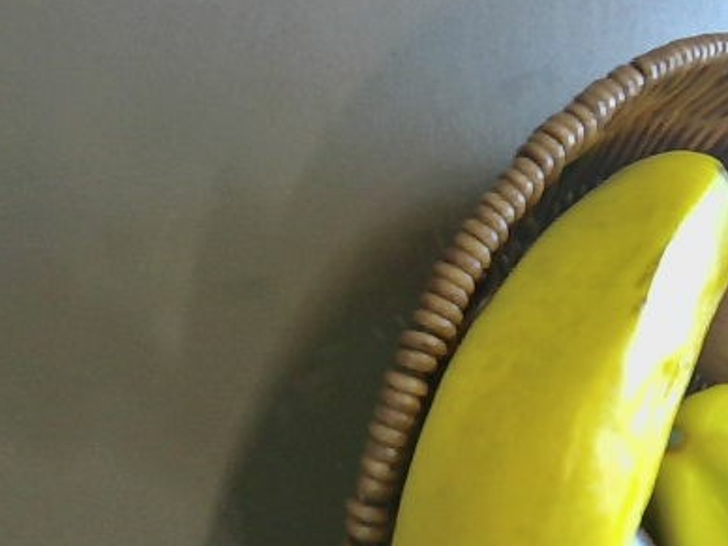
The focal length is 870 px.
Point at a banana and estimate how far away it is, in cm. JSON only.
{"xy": [548, 421], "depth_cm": 14.3}
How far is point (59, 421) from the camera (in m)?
0.165
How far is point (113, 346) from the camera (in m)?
0.170
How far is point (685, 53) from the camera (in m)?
0.195
